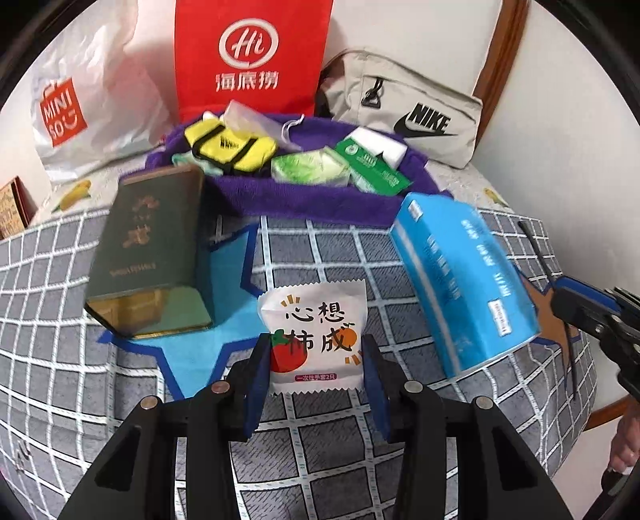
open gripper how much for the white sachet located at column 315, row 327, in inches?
1.7 in
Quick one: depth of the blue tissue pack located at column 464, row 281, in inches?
5.9 in
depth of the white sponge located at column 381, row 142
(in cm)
29.6 cm
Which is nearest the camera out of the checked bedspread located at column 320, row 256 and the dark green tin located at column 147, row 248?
the dark green tin
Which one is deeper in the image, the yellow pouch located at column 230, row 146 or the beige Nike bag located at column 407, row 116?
the beige Nike bag
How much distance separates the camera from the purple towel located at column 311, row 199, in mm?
214 mm
